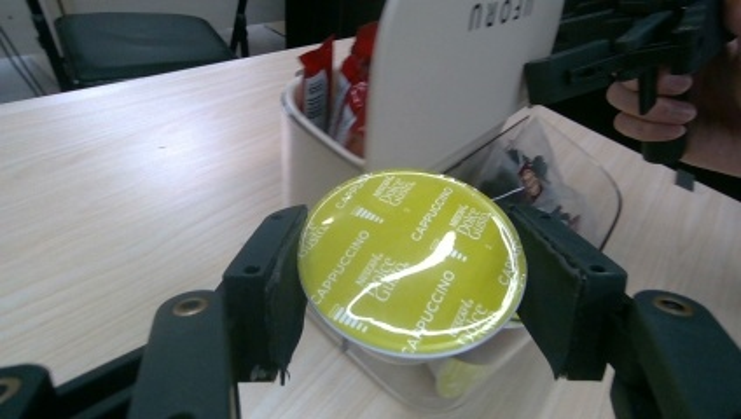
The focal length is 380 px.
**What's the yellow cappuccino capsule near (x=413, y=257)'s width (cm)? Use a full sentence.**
The estimated width of the yellow cappuccino capsule near (x=413, y=257) is 4.8 centimeters.

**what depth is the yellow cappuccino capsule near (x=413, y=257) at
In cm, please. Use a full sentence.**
The estimated depth of the yellow cappuccino capsule near (x=413, y=257) from the camera is 8.1 centimeters.

